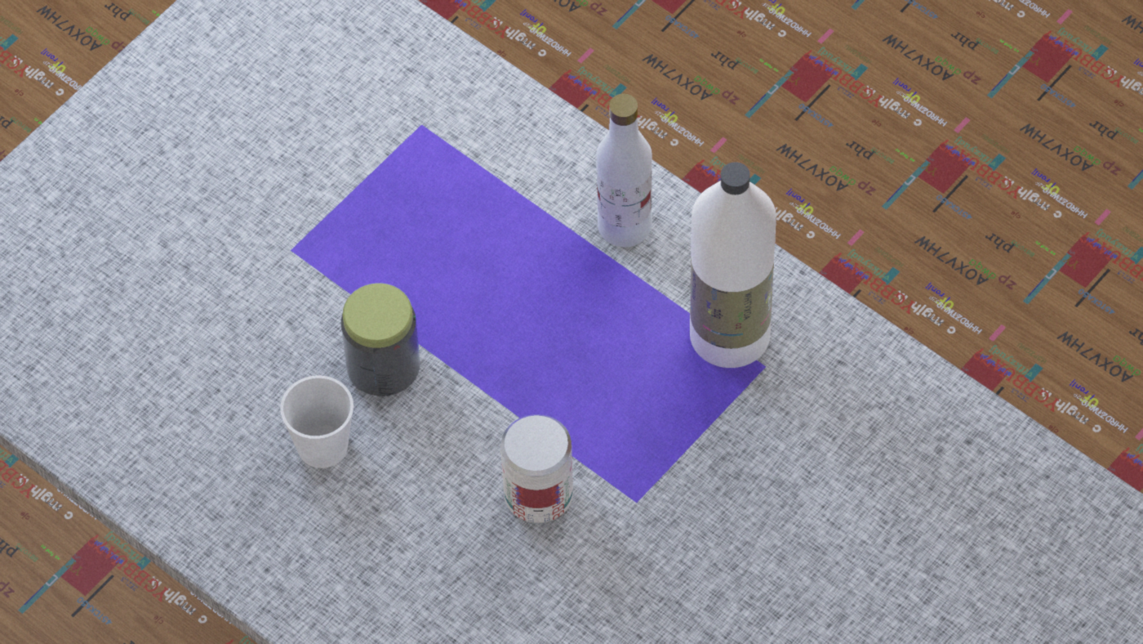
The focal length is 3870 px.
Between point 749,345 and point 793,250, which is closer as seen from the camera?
point 749,345

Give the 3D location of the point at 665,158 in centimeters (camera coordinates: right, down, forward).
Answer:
(12.9, -22.3, 527.2)

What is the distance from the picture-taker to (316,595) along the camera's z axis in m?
4.060

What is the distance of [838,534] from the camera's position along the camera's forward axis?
4087 mm

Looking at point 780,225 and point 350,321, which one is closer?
point 350,321

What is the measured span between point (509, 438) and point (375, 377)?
0.197m

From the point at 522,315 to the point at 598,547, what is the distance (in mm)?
301

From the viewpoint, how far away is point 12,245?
4296 mm

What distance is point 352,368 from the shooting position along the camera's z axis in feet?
13.636

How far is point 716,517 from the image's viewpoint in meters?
4.100

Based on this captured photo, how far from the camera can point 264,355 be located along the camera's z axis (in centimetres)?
421.5

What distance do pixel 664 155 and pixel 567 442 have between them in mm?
1305

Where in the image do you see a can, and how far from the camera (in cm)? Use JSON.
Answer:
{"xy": [537, 468], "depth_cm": 400.9}

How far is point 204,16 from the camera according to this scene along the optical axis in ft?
14.622

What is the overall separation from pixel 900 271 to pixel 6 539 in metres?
1.232

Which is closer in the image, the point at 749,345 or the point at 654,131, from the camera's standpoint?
the point at 749,345

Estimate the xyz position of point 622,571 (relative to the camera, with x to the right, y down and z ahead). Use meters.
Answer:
(0.054, 0.262, 4.068)

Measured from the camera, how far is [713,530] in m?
4.092
